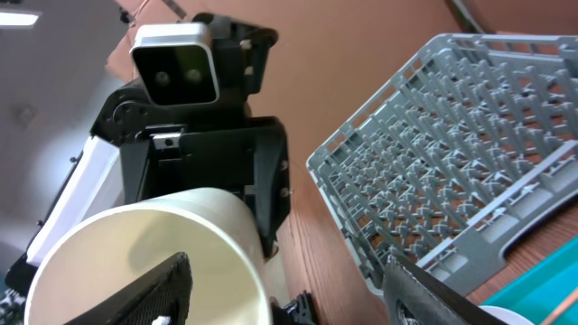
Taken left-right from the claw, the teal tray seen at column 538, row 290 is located 32.2 cm right.
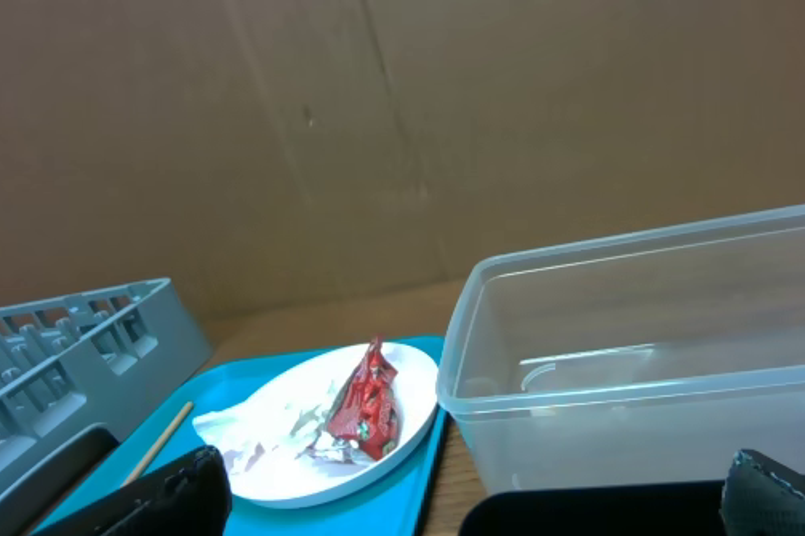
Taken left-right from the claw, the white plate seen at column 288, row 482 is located 13.6 cm left.
